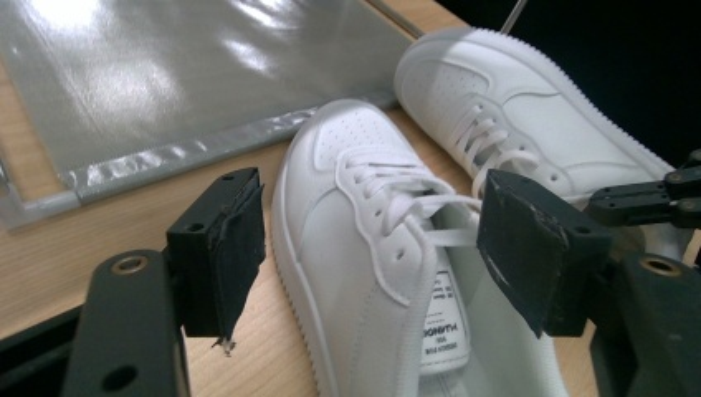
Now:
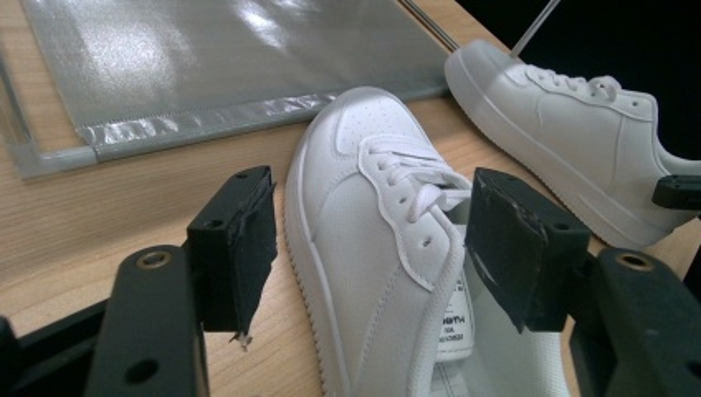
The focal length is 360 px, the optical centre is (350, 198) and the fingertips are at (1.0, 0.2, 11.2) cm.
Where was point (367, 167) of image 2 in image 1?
[344, 182]
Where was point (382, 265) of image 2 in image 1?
[360, 282]
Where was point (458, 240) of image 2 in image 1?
[430, 251]
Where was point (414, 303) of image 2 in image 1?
[391, 319]
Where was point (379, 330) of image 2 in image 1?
[362, 349]
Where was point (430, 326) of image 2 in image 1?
[409, 342]
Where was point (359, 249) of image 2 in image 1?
[340, 267]
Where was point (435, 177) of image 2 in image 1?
[415, 184]
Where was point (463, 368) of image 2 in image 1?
[464, 376]
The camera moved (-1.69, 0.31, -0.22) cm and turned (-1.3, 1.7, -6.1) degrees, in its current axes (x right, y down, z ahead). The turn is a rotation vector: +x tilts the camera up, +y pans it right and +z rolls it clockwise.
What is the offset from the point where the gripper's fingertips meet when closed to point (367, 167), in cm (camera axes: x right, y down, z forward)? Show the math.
Same point in image 1: (344, 182)
Lens distortion: small
Without the rotation = (344, 182) rotated by (1.3, -1.7, 6.1) degrees = (335, 173)
Parallax in x = 335 - 367 = -32 px
Pixels from centre = 335 - 350 = -15 px
Depth = (focal length · move right - pixels from centre · move ahead) / parallax = (360 · (-1.69) - (-15) · (-0.22)) / (-32) = (-608.4 - 3.3) / (-32) = -611.7 / (-32) = 19.1 cm
Right of the camera = (x - centre x) · depth / focal length = (367 - 350) · 19.1 / 360 = 0.9 cm
Down from the camera = (y - centre y) · depth / focal length = (167 - 198) · 19.1 / 360 = -1.6 cm
From the fingertips = (right, down, depth) - fingertips = (0.9, -1.6, 19.1) - (1.0, 0.2, 11.2) = (-0.1, -1.8, 7.9) cm
If I closed now, would that point be between the fingertips? no
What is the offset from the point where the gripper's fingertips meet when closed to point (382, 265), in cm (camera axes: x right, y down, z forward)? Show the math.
Same point in image 1: (360, 282)
Lens distortion: small
Without the rotation = (360, 282) rotated by (1.3, -1.7, 6.1) degrees = (341, 273)
Parallax in x = 341 - 382 = -41 px
Pixels from centre = 341 - 350 = -9 px
Depth = (focal length · move right - pixels from centre · move ahead) / parallax = (360 · (-1.69) - (-9) · (-0.22)) / (-41) = (-608.4 - 1.98) / (-41) = -610.38 / (-41) = 14.9 cm
Right of the camera = (x - centre x) · depth / focal length = (382 - 350) · 14.9 / 360 = 1.3 cm
Down from the camera = (y - centre y) · depth / focal length = (265 - 198) · 14.9 / 360 = 2.8 cm
From the fingertips = (right, down, depth) - fingertips = (1.3, 2.8, 14.9) - (1.0, 0.2, 11.2) = (0.3, 2.6, 3.7) cm
If I closed now, would that point be between the fingertips? no
